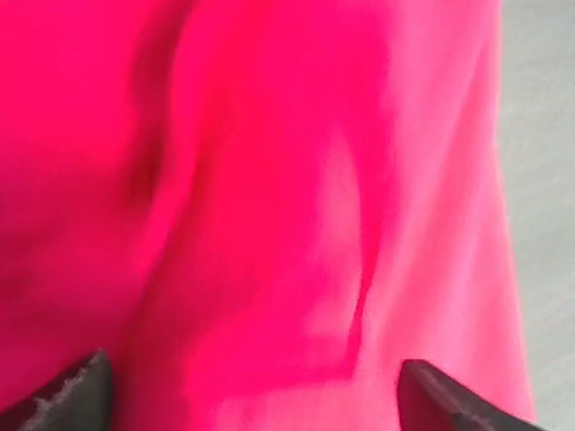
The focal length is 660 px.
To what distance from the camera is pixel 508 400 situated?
9.50 inches

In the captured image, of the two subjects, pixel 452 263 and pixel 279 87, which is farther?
pixel 452 263

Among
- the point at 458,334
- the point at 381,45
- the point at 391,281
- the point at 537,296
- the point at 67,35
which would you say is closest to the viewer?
the point at 67,35

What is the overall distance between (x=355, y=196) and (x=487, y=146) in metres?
0.06

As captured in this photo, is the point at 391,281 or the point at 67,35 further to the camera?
the point at 391,281

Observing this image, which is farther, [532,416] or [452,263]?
[532,416]

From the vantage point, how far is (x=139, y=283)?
15.2cm

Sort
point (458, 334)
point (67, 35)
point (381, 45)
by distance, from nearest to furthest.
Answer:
point (67, 35)
point (381, 45)
point (458, 334)

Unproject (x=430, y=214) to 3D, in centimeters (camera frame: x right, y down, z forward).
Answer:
(4.1, 0.0, 18.9)

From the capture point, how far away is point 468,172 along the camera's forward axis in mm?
197

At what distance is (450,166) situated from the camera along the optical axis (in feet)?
0.63

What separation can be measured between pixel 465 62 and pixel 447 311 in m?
0.07

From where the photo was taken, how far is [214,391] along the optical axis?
0.15 meters

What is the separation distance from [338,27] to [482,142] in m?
0.07

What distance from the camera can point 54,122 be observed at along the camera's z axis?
137 mm

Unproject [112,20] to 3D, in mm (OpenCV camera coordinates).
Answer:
(-36, -40, 140)

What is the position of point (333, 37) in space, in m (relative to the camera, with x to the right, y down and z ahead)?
(0.010, -0.040, 0.155)

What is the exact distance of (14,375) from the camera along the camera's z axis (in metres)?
0.14

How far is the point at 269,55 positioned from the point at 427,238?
72 mm

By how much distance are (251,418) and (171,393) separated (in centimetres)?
2.3

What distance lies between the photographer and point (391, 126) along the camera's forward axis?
0.551ft

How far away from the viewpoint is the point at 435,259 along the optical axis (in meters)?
0.19
